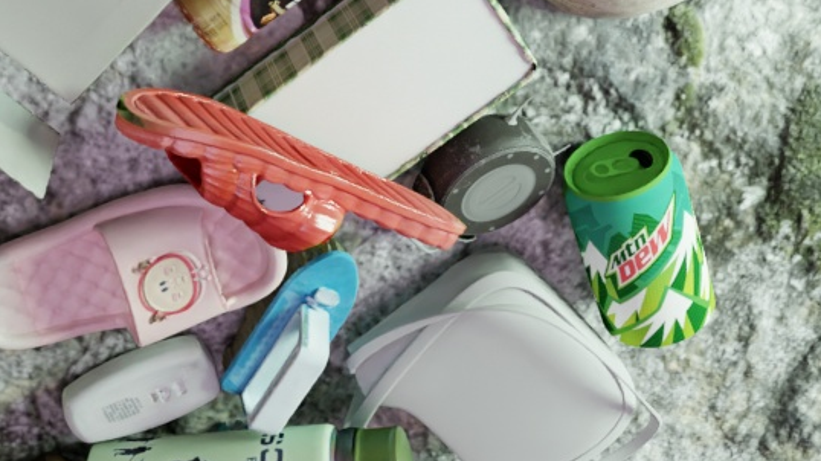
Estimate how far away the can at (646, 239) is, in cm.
99.5
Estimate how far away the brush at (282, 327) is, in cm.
98.4
